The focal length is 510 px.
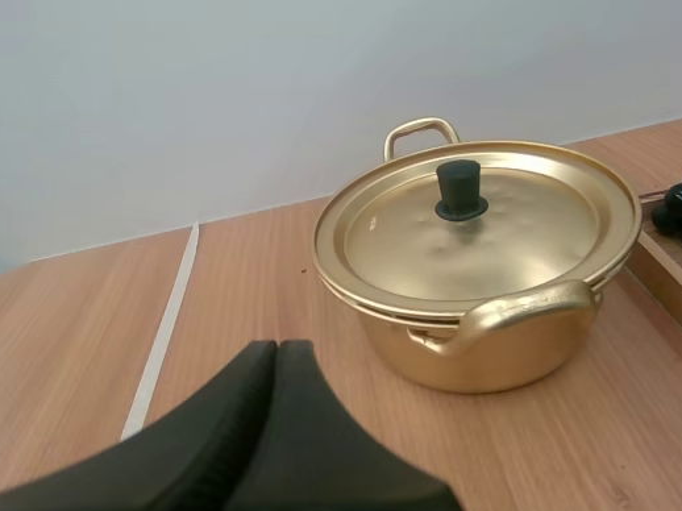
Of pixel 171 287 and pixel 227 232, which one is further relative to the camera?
pixel 227 232

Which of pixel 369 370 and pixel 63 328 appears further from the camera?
pixel 63 328

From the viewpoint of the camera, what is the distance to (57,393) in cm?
34.4

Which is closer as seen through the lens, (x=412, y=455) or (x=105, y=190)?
(x=412, y=455)

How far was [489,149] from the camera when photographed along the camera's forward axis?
332mm

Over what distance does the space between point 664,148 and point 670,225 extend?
0.538 ft

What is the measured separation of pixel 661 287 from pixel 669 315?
16 millimetres

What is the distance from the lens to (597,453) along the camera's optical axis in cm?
23.0

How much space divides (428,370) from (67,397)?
0.24 m

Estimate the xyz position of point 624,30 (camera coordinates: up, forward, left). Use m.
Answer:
(0.190, 0.426, -0.240)

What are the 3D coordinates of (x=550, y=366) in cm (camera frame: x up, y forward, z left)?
(-5.6, 25.7, -10.6)

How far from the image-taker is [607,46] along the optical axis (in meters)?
0.43

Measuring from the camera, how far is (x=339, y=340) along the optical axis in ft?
1.08

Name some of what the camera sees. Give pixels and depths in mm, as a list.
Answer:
- black knob (461, 191): 264 mm

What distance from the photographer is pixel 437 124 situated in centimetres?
35.9

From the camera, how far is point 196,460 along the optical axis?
2.71 inches

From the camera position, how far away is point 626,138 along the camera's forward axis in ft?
1.53

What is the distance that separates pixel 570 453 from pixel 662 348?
0.09 meters
